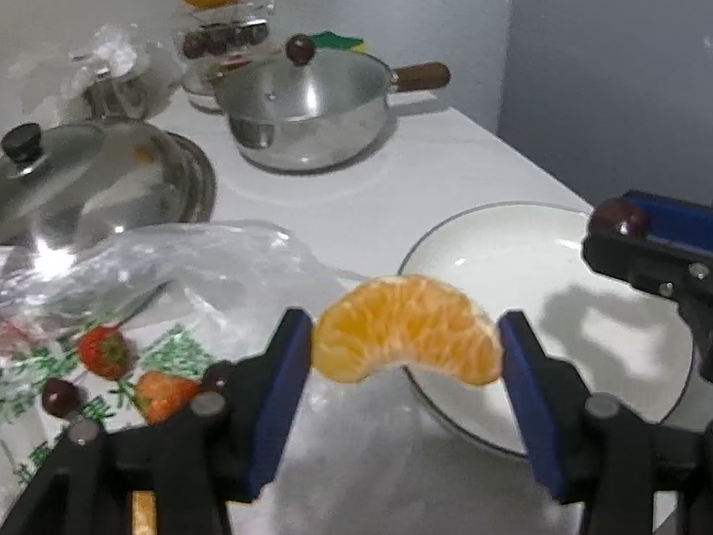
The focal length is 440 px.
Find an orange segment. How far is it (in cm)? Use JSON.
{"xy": [397, 319], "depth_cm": 11.9}
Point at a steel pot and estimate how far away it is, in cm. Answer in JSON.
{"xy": [305, 98], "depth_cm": 38.9}
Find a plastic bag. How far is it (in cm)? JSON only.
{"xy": [222, 284], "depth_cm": 24.5}
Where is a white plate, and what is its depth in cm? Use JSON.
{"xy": [510, 257], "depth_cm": 30.1}
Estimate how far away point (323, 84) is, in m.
0.424
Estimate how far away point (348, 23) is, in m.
0.660
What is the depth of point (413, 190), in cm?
37.6
